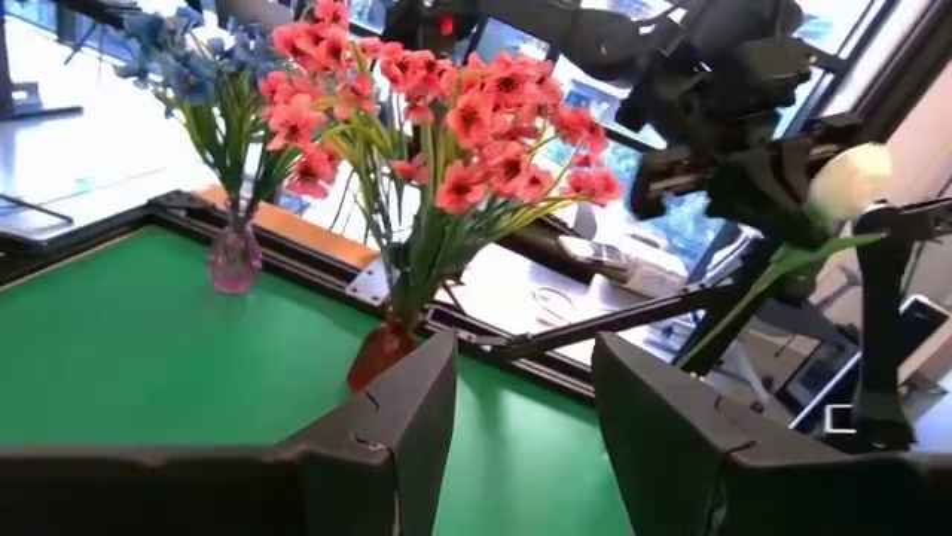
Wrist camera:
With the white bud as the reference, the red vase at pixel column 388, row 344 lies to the left in the picture.
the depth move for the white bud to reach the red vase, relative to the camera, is farther
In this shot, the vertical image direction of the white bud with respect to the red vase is up.
